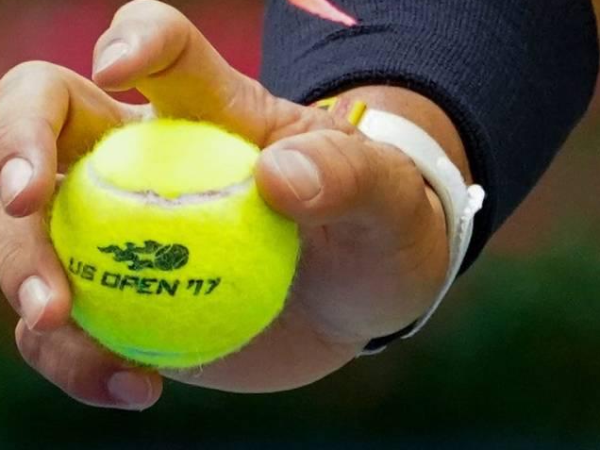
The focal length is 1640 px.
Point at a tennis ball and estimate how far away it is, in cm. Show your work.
Location: (172, 243)
Opposite edges: (113, 130), (228, 353)
Size in the image = √((228 − 113)² + (353 − 130)²) = 251 px
Real size ≈ 6.7 cm
Depth = focal length × real size ÷ size in the image = 1640 × 6.7 ÷ 251 = 43.8 cm
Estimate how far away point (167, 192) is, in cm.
43.2
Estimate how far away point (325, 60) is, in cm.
56.9
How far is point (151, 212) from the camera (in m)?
0.430
